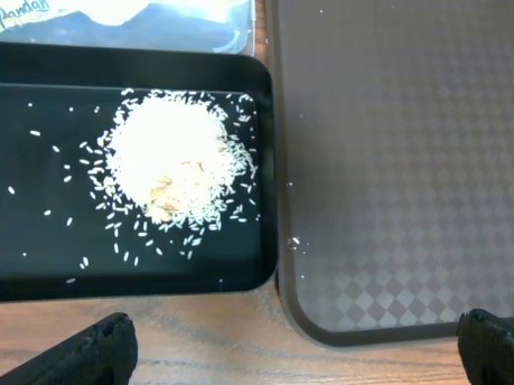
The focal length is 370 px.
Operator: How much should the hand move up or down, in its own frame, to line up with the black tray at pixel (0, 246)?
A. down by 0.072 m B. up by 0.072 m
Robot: A
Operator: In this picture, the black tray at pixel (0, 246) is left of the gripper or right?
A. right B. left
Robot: B
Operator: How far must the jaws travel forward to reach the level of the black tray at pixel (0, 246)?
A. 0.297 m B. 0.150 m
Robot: B
